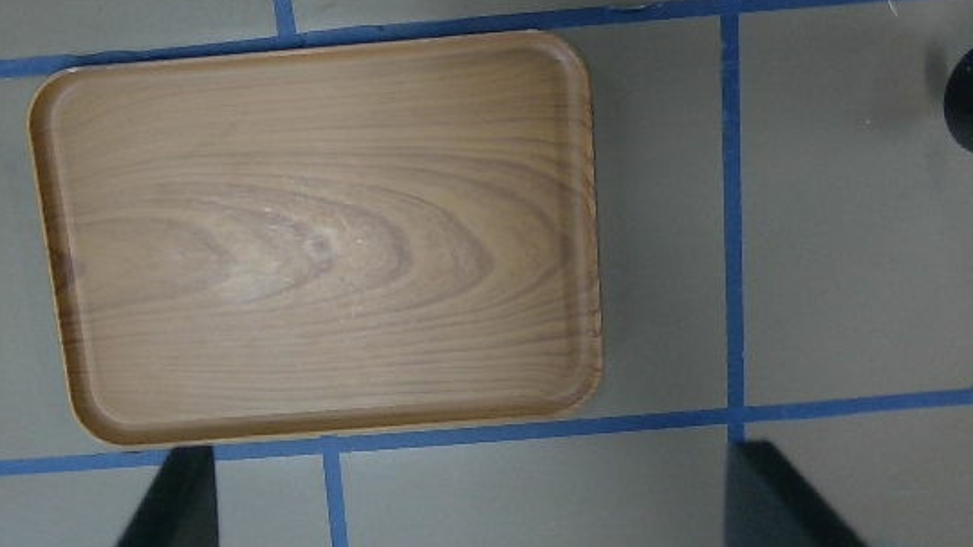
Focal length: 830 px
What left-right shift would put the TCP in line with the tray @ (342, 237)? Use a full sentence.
The sideways correction needed to align the end effector with the tray @ (342, 237) is 4.6 centimeters to the left.
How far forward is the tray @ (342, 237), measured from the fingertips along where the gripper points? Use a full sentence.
The along-axis distance from the fingertips to the tray @ (342, 237) works out to 31.5 centimeters.
